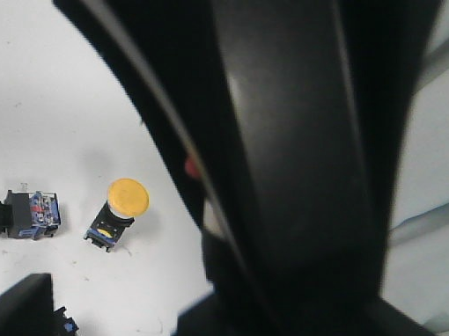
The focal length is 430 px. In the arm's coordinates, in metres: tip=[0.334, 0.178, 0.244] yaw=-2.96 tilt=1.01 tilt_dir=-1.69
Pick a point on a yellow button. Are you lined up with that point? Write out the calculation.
Yellow button: at (128, 195)
Going straight down, the gripper lands at: (197, 318)
Gap right in the picture ≈ 0.029 m (as if seen from straight overhead; perspective puts the point's pixel left of the landing spot)
Gap up in the picture ≈ 0.173 m
Picture right, in the arm's axes = (cos(yaw), sin(yaw)) = (cos(-2.96), sin(-2.96)) = (-0.984, -0.181)
Picture up, in the arm's axes = (-sin(yaw), cos(yaw)) = (0.181, -0.984)
Move = gap right × picture right + gap up × picture up = 0.029 × (-0.984, -0.181) + 0.173 × (0.181, -0.984) = (0.003, -0.175) m
New position = tip + move = (0.334, 0.178) + (0.003, -0.175) = (0.337, 0.003) m
Length of the move = √(0.003² + (-0.175)²) = 0.175 m
Lined up (within 0.02 m)? 0.175 ≥ 0.02, so no
